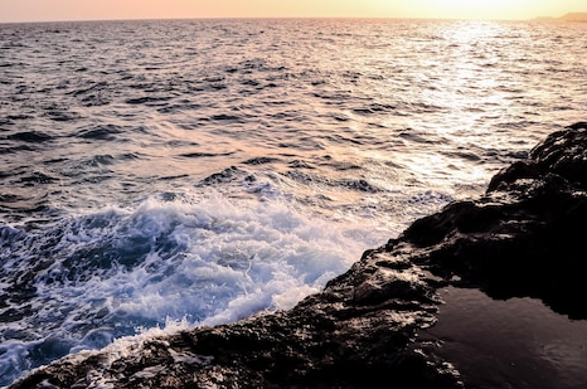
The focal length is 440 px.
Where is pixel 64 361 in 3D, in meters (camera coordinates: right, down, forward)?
(-2.18, 1.59, 4.15)

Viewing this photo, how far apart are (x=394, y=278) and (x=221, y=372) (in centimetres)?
214

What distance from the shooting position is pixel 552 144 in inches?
321

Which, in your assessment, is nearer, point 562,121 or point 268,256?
point 268,256

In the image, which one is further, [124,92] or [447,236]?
[124,92]

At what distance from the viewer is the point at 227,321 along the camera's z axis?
6.03 m

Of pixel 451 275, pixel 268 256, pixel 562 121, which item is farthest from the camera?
pixel 562 121

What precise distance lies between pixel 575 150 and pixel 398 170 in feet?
18.8

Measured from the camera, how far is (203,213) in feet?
30.5

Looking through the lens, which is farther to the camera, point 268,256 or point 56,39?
point 56,39

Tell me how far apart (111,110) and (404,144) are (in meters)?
12.6

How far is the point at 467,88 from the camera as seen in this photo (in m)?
26.6

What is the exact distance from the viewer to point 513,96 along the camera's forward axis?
23405 millimetres

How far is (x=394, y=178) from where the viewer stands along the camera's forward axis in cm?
1195

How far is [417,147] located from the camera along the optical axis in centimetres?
1477

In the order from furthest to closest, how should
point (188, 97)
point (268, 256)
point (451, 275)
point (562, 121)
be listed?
point (188, 97)
point (562, 121)
point (268, 256)
point (451, 275)

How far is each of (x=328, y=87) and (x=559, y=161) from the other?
19.9 meters

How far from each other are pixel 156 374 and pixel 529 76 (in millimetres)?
32843

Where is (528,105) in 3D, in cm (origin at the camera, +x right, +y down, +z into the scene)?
(1102, -420, 2091)

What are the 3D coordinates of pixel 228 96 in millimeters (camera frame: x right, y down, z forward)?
(-3340, -5044, 22639)

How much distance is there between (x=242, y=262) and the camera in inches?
300

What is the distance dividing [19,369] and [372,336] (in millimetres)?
4508

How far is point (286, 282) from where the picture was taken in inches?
273
